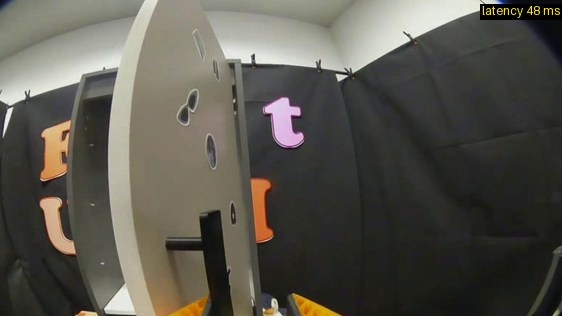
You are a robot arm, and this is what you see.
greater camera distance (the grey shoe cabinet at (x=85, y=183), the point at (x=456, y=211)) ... point at (x=456, y=211)
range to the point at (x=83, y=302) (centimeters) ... 56.4
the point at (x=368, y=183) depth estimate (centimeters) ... 109.1
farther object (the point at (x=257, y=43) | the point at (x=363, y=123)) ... point at (x=257, y=43)
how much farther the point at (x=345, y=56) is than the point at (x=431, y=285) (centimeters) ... 89.8
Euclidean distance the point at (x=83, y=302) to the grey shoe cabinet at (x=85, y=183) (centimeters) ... 79.2
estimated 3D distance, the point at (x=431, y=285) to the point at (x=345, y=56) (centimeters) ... 171.5
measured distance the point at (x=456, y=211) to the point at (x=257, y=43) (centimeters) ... 147.7
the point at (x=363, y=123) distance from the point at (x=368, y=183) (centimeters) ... 34.3
